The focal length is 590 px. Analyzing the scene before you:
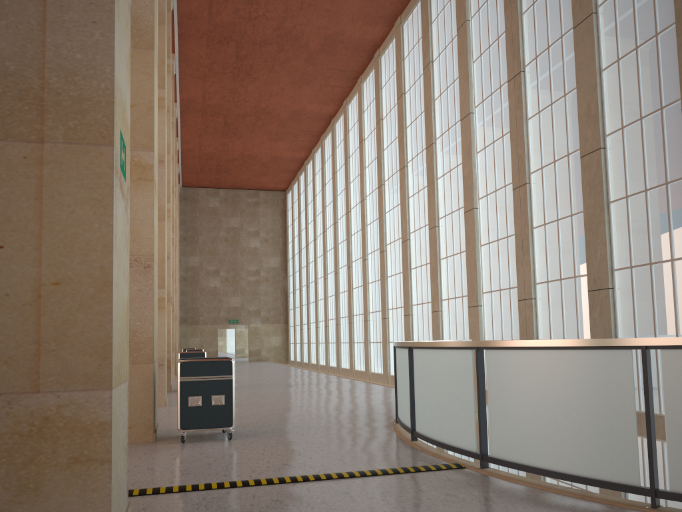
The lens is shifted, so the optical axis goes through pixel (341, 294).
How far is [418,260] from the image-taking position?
26.5 meters

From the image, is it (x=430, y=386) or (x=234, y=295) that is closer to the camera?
(x=430, y=386)

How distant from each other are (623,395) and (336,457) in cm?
447

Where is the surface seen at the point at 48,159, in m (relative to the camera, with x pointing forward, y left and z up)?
(4.91, 2.43, 1.13)

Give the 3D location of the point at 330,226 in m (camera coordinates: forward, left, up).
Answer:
(42.46, 0.74, 4.92)

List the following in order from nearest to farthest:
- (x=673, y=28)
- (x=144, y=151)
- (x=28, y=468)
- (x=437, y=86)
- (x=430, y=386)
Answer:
(x=28, y=468), (x=430, y=386), (x=144, y=151), (x=673, y=28), (x=437, y=86)

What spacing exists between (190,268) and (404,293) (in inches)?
1375

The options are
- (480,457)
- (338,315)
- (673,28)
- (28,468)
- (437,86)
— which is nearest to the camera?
(28,468)

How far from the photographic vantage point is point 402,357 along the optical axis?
444 inches

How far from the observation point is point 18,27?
4.97 m

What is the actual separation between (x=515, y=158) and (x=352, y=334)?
19.9 metres

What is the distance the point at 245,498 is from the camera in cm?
692

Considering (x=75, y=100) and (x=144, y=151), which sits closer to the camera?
(x=75, y=100)

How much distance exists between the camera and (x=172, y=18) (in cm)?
2811

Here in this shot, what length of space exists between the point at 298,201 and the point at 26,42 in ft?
162

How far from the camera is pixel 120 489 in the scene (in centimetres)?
550

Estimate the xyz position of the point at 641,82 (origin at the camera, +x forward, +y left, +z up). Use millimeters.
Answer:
(13551, -6899, 4878)

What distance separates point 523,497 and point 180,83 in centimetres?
3408

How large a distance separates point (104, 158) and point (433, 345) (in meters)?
5.84

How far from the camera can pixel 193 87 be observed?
35659 millimetres

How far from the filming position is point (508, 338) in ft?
62.8

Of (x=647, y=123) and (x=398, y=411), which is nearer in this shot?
(x=398, y=411)

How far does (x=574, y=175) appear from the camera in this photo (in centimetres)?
1588
